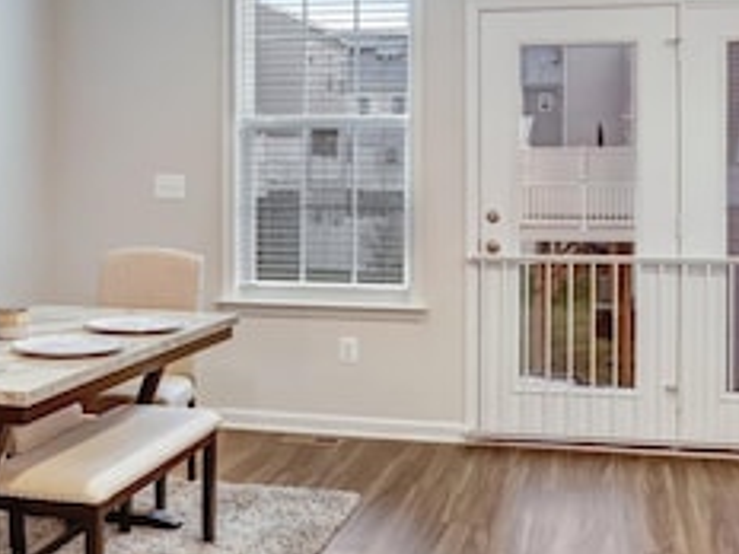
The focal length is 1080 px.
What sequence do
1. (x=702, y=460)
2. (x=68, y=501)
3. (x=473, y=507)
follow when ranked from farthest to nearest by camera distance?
(x=702, y=460) → (x=473, y=507) → (x=68, y=501)

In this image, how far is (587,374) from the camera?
5.04 m

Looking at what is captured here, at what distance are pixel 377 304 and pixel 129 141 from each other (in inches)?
60.1

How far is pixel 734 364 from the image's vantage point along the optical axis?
16.2 ft

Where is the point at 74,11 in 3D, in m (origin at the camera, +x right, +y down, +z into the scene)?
(-1.53, -1.38, 5.41)

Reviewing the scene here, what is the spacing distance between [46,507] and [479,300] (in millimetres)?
2731

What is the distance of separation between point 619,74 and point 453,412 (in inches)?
68.6

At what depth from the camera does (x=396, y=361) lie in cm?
520

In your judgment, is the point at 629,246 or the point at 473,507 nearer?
the point at 473,507

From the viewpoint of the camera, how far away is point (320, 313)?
5.25m

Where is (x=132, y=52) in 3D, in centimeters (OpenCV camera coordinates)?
(-122, -115, 537)

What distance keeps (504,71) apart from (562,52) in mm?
272

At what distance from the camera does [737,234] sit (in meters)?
4.87

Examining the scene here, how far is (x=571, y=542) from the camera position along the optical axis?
3795 mm

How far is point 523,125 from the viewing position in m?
4.99

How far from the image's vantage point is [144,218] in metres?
5.42

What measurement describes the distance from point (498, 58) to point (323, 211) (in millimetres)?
1122

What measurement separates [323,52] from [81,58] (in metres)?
1.29

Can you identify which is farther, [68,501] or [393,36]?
[393,36]

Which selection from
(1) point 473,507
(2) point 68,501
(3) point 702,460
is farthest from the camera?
(3) point 702,460

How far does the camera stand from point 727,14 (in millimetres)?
4775

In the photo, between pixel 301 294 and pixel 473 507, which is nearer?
pixel 473 507

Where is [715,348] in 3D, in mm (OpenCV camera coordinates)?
(1527, 304, 4924)
